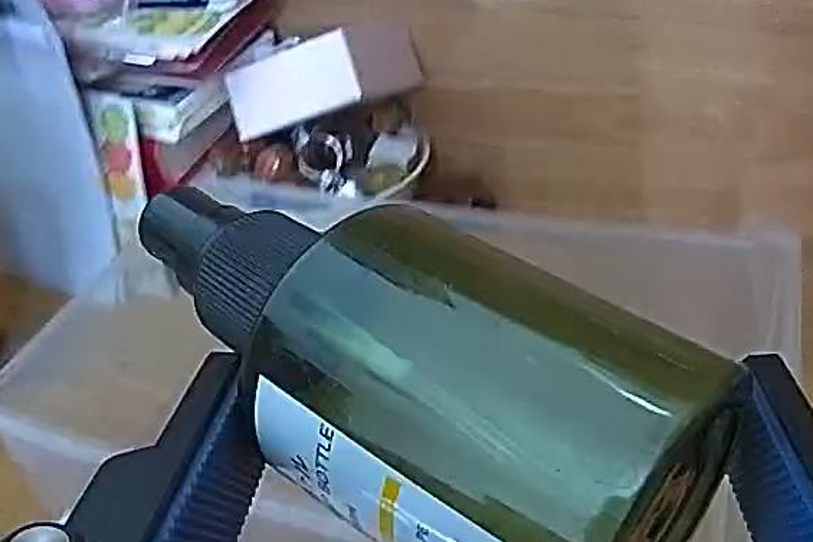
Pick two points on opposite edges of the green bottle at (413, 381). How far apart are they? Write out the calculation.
Actual span ≈ 3.8 cm
Edges: (345, 520), (483, 243)
Span in the image = √((483 - 345)² + (520 - 243)²) = 309 px
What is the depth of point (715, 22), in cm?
42.0
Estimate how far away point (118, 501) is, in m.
0.081
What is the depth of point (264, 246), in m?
0.118
